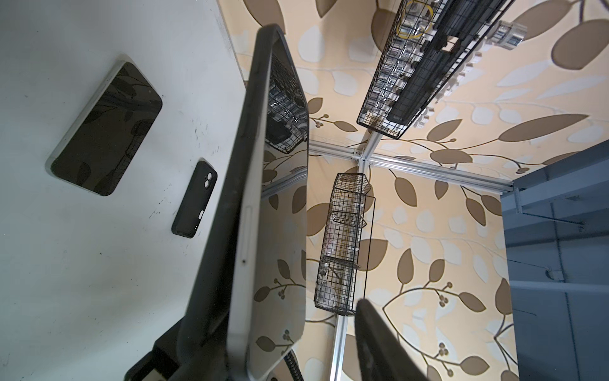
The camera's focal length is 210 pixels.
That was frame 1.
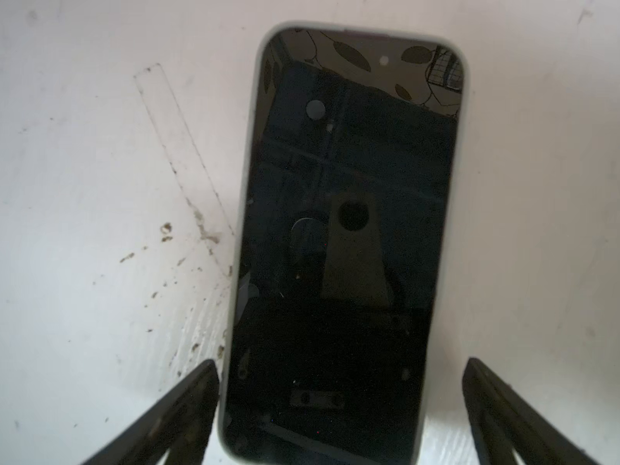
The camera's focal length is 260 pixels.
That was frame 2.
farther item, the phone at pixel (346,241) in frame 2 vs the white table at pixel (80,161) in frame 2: the white table
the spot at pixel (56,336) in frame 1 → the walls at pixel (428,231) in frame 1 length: 88.0 centimetres
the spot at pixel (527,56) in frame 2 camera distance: 8.8 centimetres
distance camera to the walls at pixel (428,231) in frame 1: 74.6 centimetres
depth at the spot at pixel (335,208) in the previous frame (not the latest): 72.0 centimetres
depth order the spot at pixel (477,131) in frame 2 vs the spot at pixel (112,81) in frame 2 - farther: the spot at pixel (112,81) in frame 2
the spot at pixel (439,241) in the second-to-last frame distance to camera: 73.5 centimetres
